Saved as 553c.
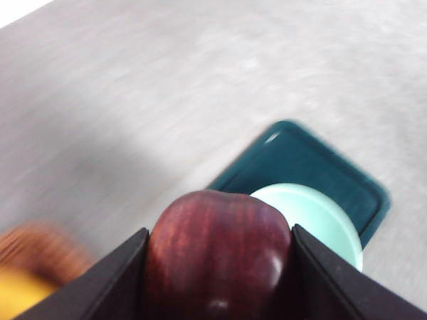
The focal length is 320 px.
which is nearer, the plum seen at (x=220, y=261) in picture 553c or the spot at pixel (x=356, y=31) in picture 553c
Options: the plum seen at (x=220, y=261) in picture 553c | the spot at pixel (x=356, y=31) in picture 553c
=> the plum seen at (x=220, y=261) in picture 553c
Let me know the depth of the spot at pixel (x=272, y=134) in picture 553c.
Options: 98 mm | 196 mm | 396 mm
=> 396 mm
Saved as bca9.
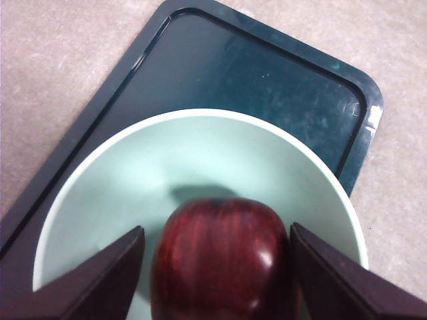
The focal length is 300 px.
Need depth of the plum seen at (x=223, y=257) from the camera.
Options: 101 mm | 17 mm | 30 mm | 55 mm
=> 101 mm
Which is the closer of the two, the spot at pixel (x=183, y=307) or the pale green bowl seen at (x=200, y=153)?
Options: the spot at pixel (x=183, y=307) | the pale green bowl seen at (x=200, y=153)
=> the spot at pixel (x=183, y=307)
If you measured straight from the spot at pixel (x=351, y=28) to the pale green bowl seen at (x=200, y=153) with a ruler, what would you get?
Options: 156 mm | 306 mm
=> 156 mm
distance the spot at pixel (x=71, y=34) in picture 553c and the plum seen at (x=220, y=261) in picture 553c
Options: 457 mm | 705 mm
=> 457 mm
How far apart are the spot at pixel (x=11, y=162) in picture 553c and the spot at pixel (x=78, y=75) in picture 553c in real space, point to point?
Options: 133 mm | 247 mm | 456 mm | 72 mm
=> 133 mm
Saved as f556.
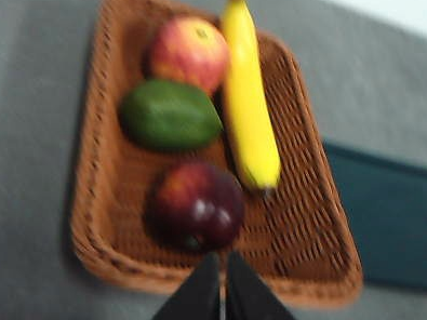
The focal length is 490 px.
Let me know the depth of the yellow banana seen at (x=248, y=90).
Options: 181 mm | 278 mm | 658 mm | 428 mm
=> 428 mm
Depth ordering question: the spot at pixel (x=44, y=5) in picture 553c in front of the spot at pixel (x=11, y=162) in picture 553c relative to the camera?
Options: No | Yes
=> No
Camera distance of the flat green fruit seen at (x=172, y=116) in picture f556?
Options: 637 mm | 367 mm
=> 367 mm
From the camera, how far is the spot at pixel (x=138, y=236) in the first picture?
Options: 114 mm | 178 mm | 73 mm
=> 114 mm
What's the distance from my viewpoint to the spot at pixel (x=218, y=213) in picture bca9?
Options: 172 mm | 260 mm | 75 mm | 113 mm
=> 113 mm
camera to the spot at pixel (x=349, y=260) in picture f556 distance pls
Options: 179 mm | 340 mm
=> 340 mm
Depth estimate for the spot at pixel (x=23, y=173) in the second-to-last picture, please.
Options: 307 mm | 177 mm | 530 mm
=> 177 mm
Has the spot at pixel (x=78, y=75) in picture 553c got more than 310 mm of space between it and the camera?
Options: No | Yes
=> Yes
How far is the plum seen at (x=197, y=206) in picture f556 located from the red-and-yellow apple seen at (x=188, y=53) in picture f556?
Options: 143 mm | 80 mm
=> 143 mm
